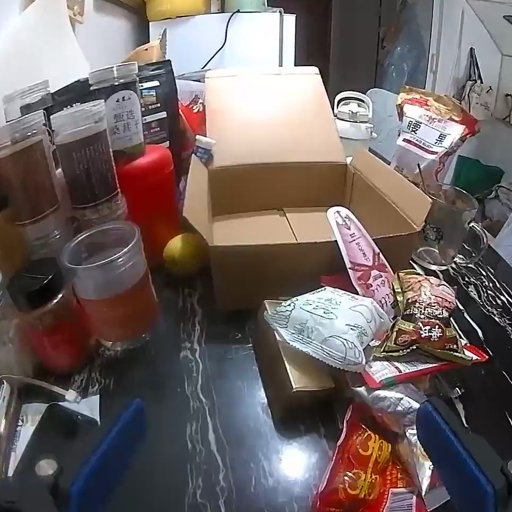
Input: If the box drawn around the yellow fruit @ (184,254) is expanded until it covers the pink-and-white packet @ (369,271) too, which vertical edge of the box stays where it was, the left or right one?
A. right
B. left
Output: B
Input: Suppose two grippers wait at opposite side edges of the image. Which one, right or left, has the shorter reach to the pink-and-white packet @ (369,271)?
A. left
B. right
Output: B
